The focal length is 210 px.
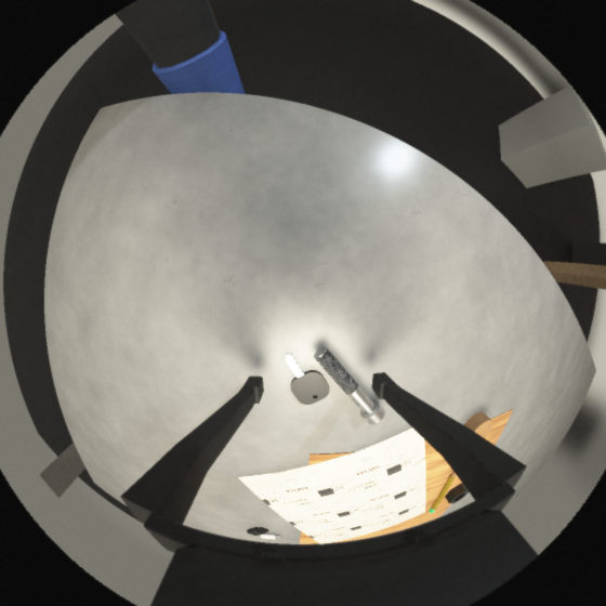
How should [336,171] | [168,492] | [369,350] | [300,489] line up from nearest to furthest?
1. [168,492]
2. [336,171]
3. [369,350]
4. [300,489]

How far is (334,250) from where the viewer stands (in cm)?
14.6

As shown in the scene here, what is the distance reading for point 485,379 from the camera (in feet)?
0.554

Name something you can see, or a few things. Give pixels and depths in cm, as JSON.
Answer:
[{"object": "bolt", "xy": [350, 386], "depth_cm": 14.7}, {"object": "pencil", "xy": [443, 491], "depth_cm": 19.5}, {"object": "cylinder", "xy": [479, 424], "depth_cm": 15.7}, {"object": "plug", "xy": [257, 530], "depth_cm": 20.0}, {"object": "key", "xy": [307, 383], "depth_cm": 15.7}]

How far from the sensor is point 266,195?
138mm

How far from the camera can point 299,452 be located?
0.174 meters

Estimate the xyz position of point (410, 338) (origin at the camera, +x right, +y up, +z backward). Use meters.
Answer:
(0.087, -0.028, -0.157)

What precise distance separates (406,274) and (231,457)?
0.788 feet

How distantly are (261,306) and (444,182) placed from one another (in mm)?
186

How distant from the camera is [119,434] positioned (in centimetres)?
17.4

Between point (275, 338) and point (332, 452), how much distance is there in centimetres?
13.4

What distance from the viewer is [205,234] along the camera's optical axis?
0.142 metres

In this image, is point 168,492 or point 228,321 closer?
point 168,492

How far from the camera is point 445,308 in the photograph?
0.154m

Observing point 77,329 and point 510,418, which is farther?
point 510,418

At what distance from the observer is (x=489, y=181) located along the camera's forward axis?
83.3 cm

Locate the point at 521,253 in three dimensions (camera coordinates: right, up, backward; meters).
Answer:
(0.245, 0.055, -0.147)

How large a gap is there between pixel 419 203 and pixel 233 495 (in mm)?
378
